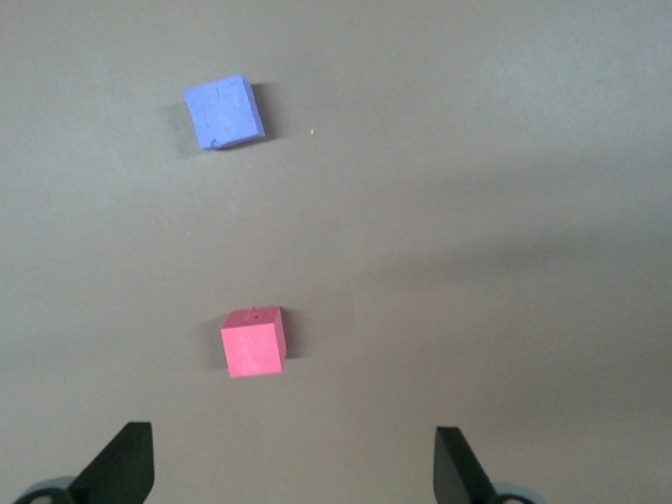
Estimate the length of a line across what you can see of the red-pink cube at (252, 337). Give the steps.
True size ≈ 7.6 cm
Edges: (249, 310), (258, 374)
Size in the image = √((258 − 249)² + (374 − 310)²) = 65 px
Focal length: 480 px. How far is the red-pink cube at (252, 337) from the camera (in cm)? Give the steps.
Distance = focal length × true size ÷ size in the image = 480 × 7.6 ÷ 65 = 56.1 cm
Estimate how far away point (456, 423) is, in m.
0.616
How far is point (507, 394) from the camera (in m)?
0.606
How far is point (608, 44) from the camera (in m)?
0.510
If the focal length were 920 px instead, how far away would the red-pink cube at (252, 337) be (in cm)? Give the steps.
Distance = focal length × true size ÷ size in the image = 920 × 7.6 ÷ 65 = 107.6 cm
